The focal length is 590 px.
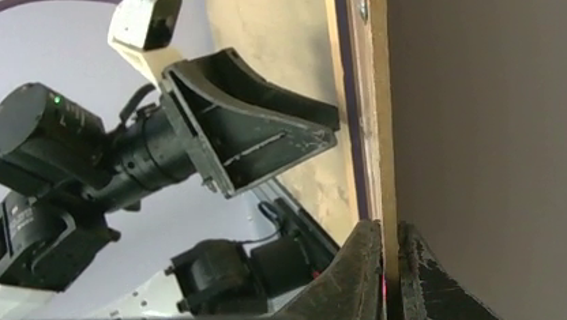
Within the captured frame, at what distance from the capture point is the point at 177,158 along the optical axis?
461mm

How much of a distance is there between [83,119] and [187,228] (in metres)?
0.54

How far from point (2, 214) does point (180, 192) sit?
0.44 meters

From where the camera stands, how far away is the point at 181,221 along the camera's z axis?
970 millimetres

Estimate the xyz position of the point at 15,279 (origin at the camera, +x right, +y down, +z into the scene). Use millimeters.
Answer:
(-202, 92, 508)

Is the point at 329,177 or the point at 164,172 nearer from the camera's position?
the point at 164,172

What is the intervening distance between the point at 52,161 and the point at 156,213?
51.4 centimetres

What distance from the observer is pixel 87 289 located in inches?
37.69

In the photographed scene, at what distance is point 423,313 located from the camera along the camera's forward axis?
0.08 meters

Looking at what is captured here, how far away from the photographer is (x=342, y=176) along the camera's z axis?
53.5 centimetres

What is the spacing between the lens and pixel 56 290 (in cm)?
52.9

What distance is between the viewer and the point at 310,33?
0.51 metres

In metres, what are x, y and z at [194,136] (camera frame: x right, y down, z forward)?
(-0.059, -0.016, 0.429)

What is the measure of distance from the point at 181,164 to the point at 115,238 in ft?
0.32

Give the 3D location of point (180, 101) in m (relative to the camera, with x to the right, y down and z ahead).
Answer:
(-0.066, -0.040, 0.414)

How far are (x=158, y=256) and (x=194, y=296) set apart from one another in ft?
1.16

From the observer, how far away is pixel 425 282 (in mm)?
96

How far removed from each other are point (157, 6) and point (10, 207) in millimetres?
208

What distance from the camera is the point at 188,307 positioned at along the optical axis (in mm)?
633
